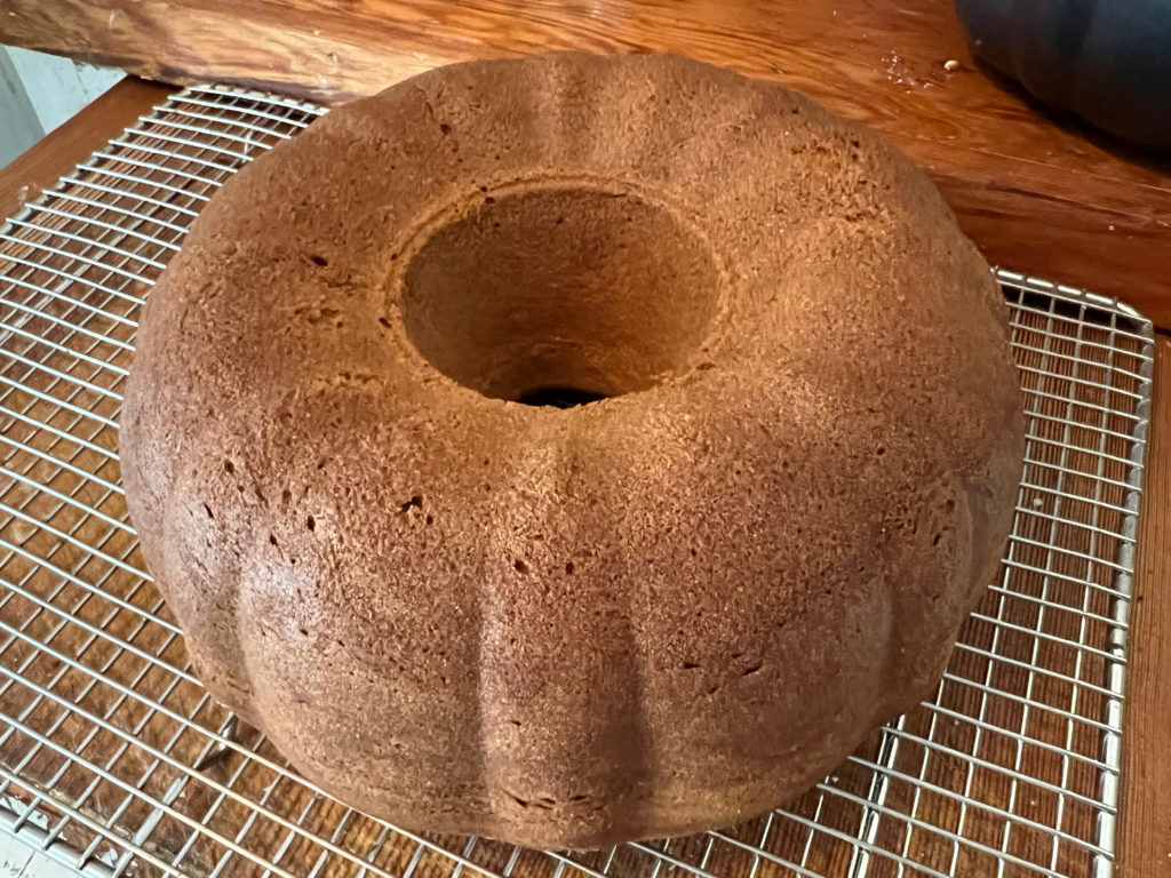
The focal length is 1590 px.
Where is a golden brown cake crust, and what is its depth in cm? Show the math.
Position in the image: (599, 518)
Edge pixels: (129, 483), (1014, 412)
Size in the image = sqrt((1014 - 129)^2 + (483 - 412)^2) = 888 px
True size: about 24.5 cm
Distance = focal length * true size / size in the image = 1590 * 24.5 / 888 = 43.9 cm
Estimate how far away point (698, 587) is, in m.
0.414
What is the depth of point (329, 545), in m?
0.418
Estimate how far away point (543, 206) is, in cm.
49.2
